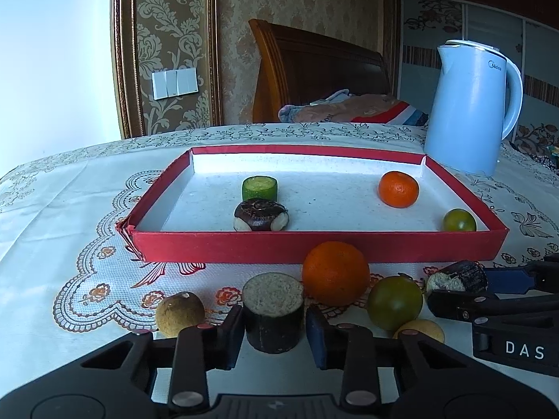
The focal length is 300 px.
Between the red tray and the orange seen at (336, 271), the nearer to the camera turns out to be the orange.
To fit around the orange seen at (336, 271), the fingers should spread 0.04 m.
